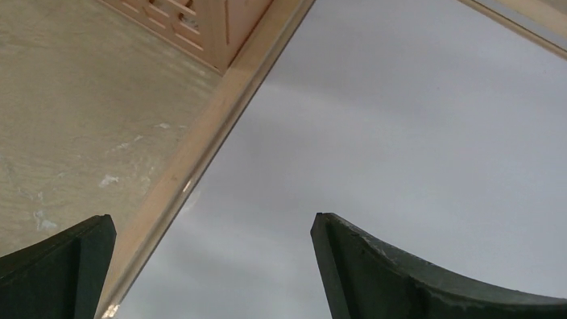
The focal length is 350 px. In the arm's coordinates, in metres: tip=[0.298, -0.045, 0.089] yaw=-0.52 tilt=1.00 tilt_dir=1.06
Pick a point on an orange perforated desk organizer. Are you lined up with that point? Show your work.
Orange perforated desk organizer: at (200, 5)
Where the gripper would land if it went straight down: (220, 222)
Gap right in the picture: about -0.008 m
Gap up in the picture: about 0.101 m
Picture right, in the arm's axes = (cos(yaw), sin(yaw)) = (cos(-0.52), sin(-0.52)) = (0.868, -0.497)
Picture up, in the arm's axes = (-sin(yaw), cos(yaw)) = (0.497, 0.868)
Move = gap right * picture right + gap up * picture up = -0.008 * (0.868, -0.497) + 0.101 * (0.497, 0.868) = (0.043, 0.092) m
Target = tip + move = (0.298, -0.045) + (0.043, 0.092) = (0.341, 0.047) m
Distance to move = sqrt(0.043^2 + 0.092^2) = 0.102 m
Lined up (within 0.02 m)? 0.102 >= 0.02, so no
